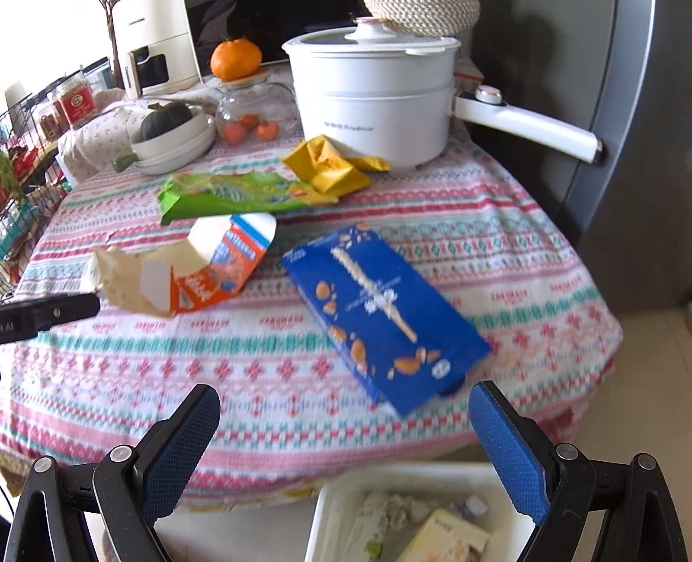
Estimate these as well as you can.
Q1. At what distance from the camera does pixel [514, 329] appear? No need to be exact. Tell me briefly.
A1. Pixel [514, 329] sits 25 cm from the camera.

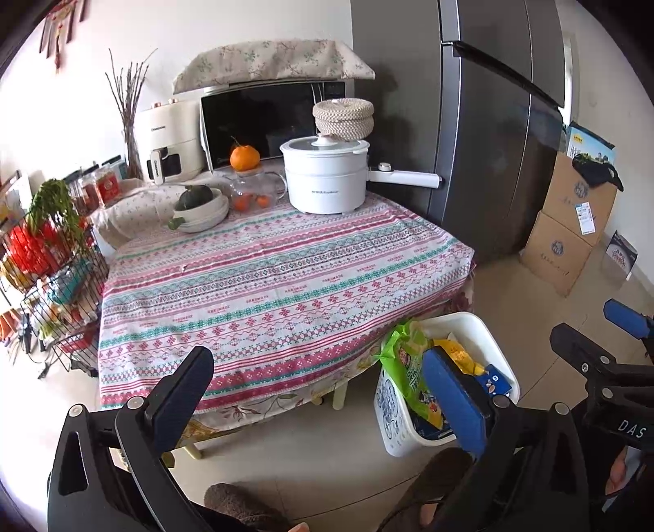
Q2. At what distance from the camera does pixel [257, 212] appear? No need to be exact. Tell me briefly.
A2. Pixel [257, 212] sits 70 cm from the camera.

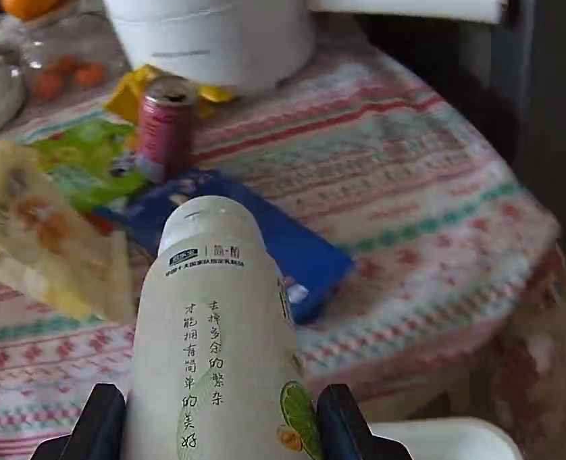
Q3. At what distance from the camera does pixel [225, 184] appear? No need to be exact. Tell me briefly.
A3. Pixel [225, 184] sits 39 cm from the camera.

